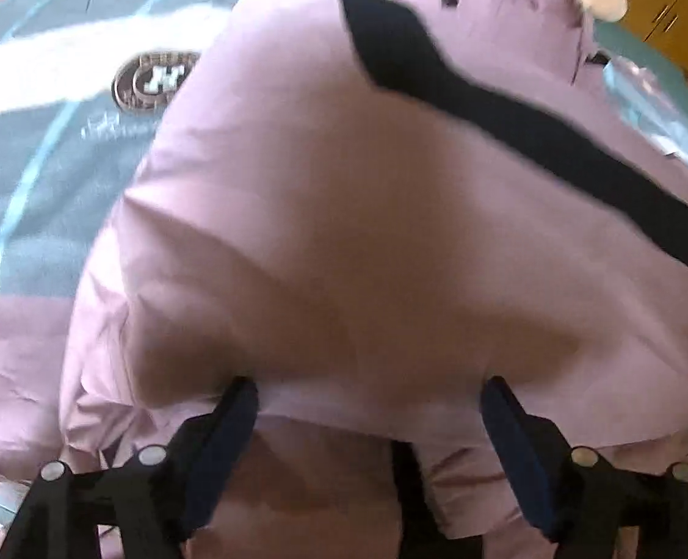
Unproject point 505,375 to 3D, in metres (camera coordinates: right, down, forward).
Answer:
(0.051, 0.030, 0.108)

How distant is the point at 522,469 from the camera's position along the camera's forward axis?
2.91 inches

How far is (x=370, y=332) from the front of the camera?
10.7cm

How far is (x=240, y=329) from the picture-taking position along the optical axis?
0.340 feet

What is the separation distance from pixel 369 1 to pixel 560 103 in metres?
0.120

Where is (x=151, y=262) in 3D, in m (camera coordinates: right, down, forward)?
(-0.061, -0.006, 0.107)

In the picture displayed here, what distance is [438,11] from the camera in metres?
0.241

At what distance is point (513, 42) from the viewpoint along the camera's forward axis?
9.90 inches

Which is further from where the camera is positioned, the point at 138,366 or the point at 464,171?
the point at 464,171

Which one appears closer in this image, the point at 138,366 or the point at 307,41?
the point at 138,366

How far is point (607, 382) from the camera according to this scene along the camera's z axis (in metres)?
0.114

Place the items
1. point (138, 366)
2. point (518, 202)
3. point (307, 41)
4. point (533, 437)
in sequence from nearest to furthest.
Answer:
point (533, 437) → point (138, 366) → point (518, 202) → point (307, 41)

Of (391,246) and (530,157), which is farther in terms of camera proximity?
(530,157)

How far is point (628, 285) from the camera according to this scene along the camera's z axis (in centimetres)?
12.8

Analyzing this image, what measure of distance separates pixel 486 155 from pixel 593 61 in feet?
0.927

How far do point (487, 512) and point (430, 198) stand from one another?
0.374 feet

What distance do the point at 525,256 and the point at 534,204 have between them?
0.92 inches

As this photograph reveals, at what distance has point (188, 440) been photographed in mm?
78

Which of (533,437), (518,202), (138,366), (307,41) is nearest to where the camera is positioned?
(533,437)

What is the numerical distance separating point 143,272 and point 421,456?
10.9cm

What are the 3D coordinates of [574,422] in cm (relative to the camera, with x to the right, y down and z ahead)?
(8.1, 5.1, 10.9)

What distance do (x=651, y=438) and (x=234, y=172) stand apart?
207 mm

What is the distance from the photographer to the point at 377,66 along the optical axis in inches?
5.58
